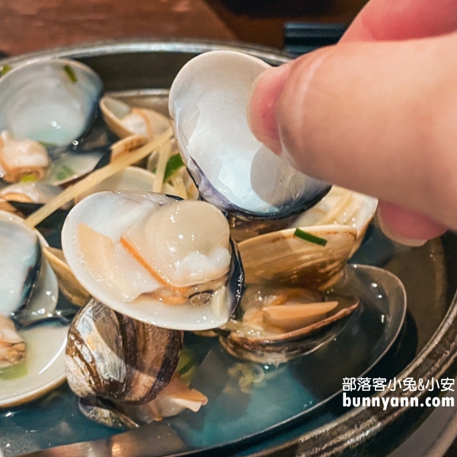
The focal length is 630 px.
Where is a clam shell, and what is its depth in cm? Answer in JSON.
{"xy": [143, 305], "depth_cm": 14.2}
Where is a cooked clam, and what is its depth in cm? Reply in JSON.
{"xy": [155, 258], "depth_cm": 14.9}
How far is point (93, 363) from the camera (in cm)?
14.8
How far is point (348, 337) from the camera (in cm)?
17.1
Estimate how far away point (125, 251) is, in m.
0.15
